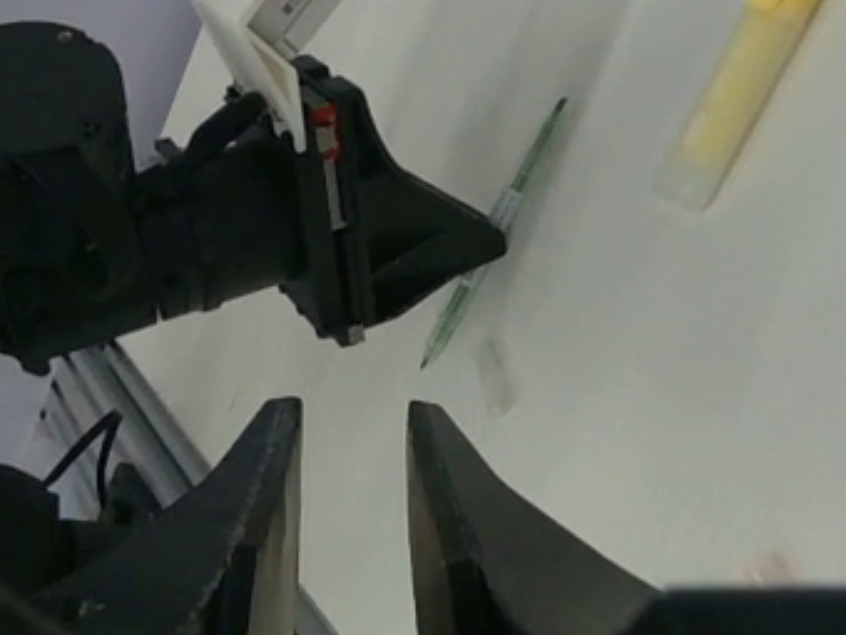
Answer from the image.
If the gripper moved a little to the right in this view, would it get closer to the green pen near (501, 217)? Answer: yes
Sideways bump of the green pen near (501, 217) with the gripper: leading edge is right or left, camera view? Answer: right
